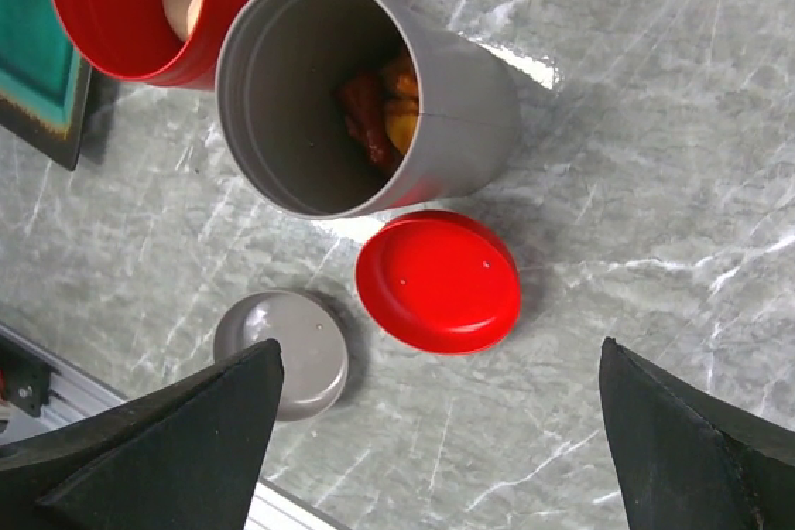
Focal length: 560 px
Sighting down the gripper, is the grey cylinder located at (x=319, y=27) within 0.05 m of that line? Answer yes or no.
no

distance from camera to the grey cylinder? [m] Round it.
0.29 m

